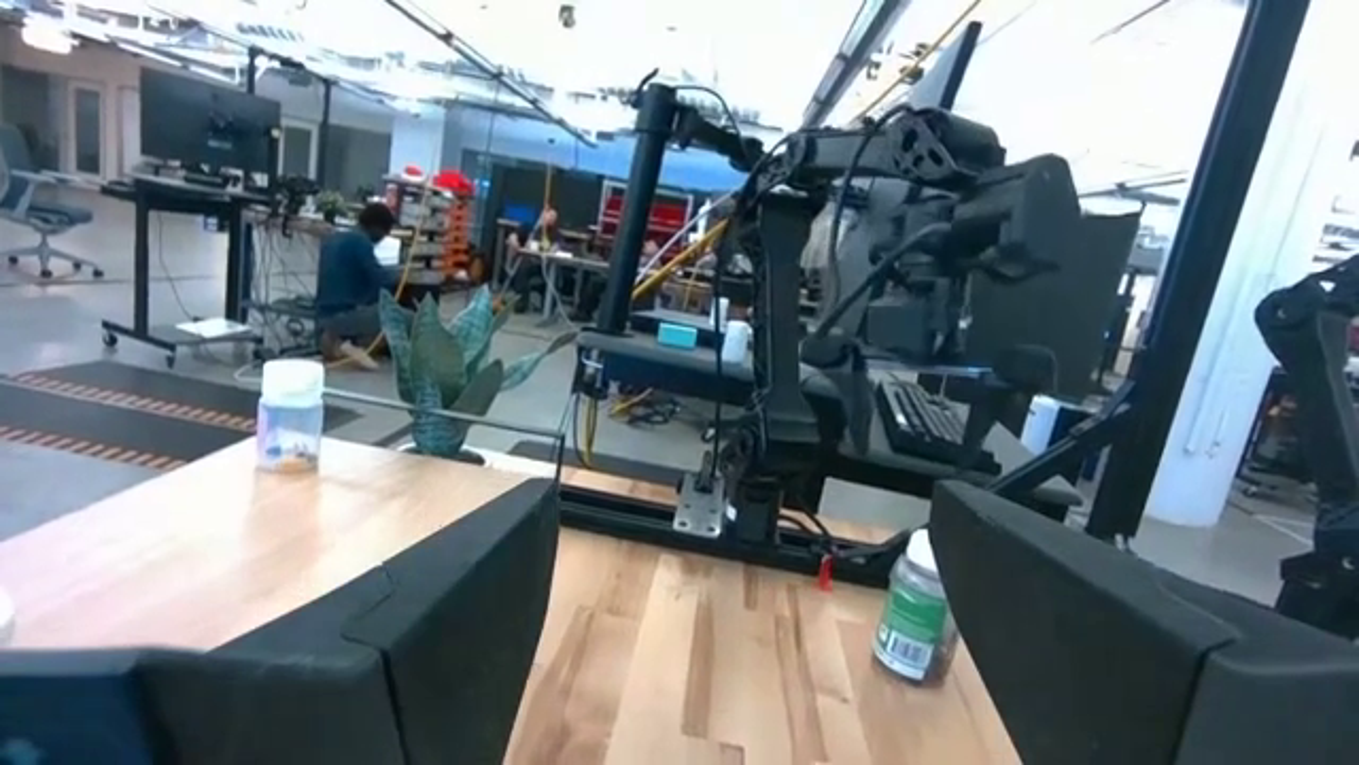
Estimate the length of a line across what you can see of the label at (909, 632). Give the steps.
Actual size ≈ 5.1 cm
Edge pixels: (879, 623), (942, 643)
Size in the image = √((942 − 879)² + (643 − 623)²) = 66 px
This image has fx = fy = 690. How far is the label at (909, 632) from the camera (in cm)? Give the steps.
Distance from the camera = focal length × actual size / size in the image = 690 × 5.1 / 66 = 53.3 cm
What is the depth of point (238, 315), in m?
3.85
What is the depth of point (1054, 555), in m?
0.08
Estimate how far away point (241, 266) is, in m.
3.77
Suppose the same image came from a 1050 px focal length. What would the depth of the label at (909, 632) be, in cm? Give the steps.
Distance from the camera = focal length × actual size / size in the image = 1050 × 5.1 / 66 = 81.1 cm
